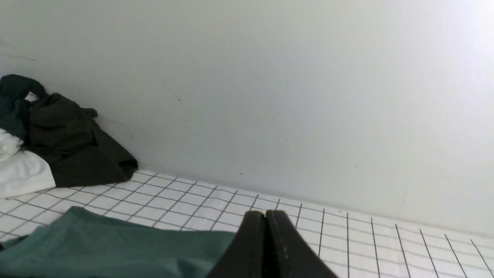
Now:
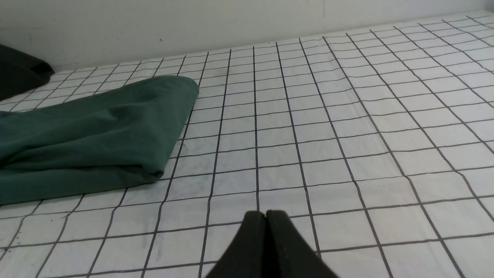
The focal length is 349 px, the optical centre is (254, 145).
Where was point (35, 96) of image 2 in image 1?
[114, 193]
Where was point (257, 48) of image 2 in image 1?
[328, 214]
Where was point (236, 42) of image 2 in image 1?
[308, 197]
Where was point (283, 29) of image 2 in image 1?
[358, 203]
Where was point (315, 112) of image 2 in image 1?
out of view
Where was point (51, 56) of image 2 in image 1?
[142, 155]
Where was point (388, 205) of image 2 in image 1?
out of view
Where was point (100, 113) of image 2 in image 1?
[170, 266]
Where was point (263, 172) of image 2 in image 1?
out of view
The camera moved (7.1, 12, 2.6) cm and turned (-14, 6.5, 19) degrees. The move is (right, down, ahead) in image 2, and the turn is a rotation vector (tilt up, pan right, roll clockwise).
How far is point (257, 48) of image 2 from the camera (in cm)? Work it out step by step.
Match in image 1: (328, 214)
Lens distortion: small
With the camera's turn undone = (328, 214) rotated by (14, -6.5, -19) degrees = (291, 108)
Parallax in y = 108 - 48 = 60 px
Pixels from centre = 108 - 145 = -37 px
Depth = (focal length · move down - pixels from centre · move ahead) / parallax = (349 · 12 - (-37) · 2.6) / 60 = (4188 - (-96.2)) / 60 = 4284.2 / 60 = 71.4 cm
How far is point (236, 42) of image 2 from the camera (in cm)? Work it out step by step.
Match in image 1: (308, 197)
Lens distortion: small
With the camera's turn undone = (308, 197) rotated by (14, -6.5, -19) degrees = (268, 99)
Parallax in y = 99 - 42 = 57 px
Pixels from centre = 99 - 145 = -46 px
Depth = (focal length · move down - pixels from centre · move ahead) / parallax = (349 · 12 - (-46) · 2.6) / 57 = (4188 - (-119.6)) / 57 = 4307.6 / 57 = 75.6 cm
